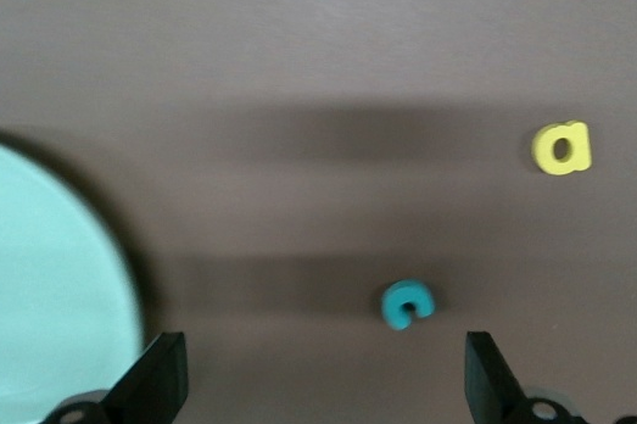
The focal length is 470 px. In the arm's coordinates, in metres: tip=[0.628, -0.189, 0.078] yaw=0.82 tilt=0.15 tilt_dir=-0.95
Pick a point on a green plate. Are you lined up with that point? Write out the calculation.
Green plate: at (51, 307)
Spot straight below the gripper: (342, 244)
Error right in the picture ≈ -0.157 m
Error up in the picture ≈ -0.032 m
Picture right, in the arm's axes = (cos(yaw), sin(yaw)) = (cos(0.82), sin(0.82)) = (0.682, 0.731)
Picture up, in the arm's axes = (-sin(yaw), cos(yaw)) = (-0.731, 0.682)
Move = error right * picture right + error up * picture up = -0.157 * (0.682, 0.731) + (-0.032) * (-0.731, 0.682) = (-0.084, -0.137) m
Goal = tip + move = (0.628, -0.189) + (-0.084, -0.137) = (0.544, -0.326) m
Length of the move = sqrt((-0.084)^2 + (-0.137)^2) = 0.161 m
Lined up (within 0.02 m)? 0.161 >= 0.02, so no
